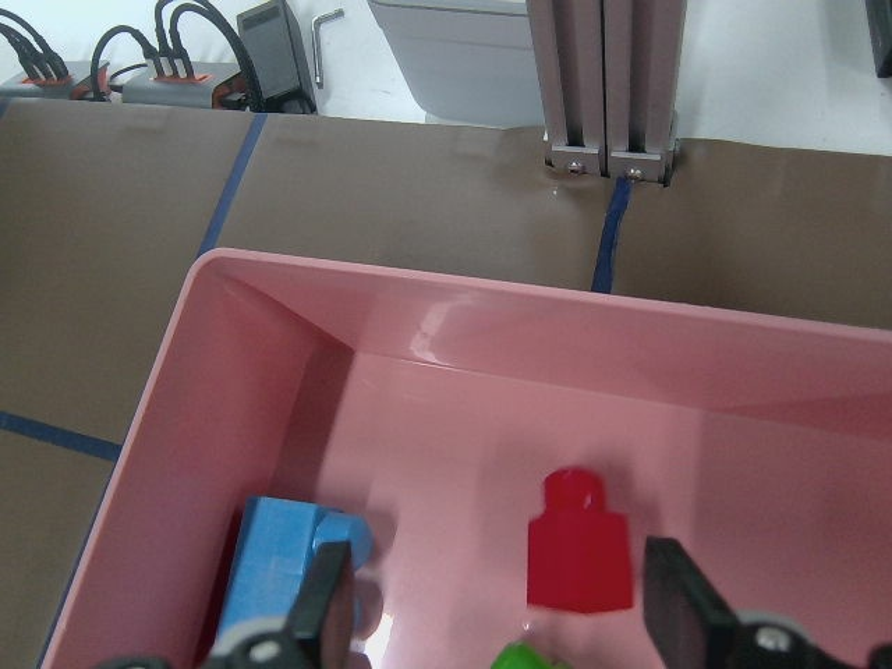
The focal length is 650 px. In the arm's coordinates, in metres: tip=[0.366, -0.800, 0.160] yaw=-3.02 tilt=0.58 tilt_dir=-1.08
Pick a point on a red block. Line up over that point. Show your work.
Red block: pixel (577, 533)
Spot straight below the gripper: (551, 591)
Offset right in the picture ≈ 0.014 m
Offset up in the picture ≈ 0.022 m
Picture right, in the arm's axes = (cos(yaw), sin(yaw)) = (cos(-3.02), sin(-3.02)) = (-0.993, -0.121)
Picture up, in the arm's axes = (-sin(yaw), cos(yaw)) = (0.121, -0.993)
Move = offset right · picture right + offset up · picture up = 0.014 · (-0.993, -0.121) + 0.022 · (0.121, -0.993) = (-0.011, -0.024) m
Goal = tip + move = (0.366, -0.800) + (-0.011, -0.024) = (0.355, -0.824) m
Distance to move = √((-0.011)² + (-0.024)²) = 0.026 m
Lined up to begin with (within 0.02 m)? 0.026 ≥ 0.02, so no
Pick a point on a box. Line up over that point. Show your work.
Box: pixel (413, 400)
Spot straight below the gripper: (551, 591)
Offset right in the picture ≈ -0.065 m
Offset up in the picture ≈ 0.096 m
Picture right, in the arm's axes = (cos(yaw), sin(yaw)) = (cos(-3.02), sin(-3.02)) = (-0.993, -0.121)
Picture up, in the arm's axes = (-sin(yaw), cos(yaw)) = (0.121, -0.993)
Move = offset right · picture right + offset up · picture up = -0.065 · (-0.993, -0.121) + 0.096 · (0.121, -0.993) = (0.076, -0.087) m
Goal = tip + move = (0.366, -0.800) + (0.076, -0.087) = (0.442, -0.887) m
Distance to move = √(0.076² + (-0.087)²) = 0.116 m
Lined up to begin with (within 0.02 m)? 0.116 ≥ 0.02, so no
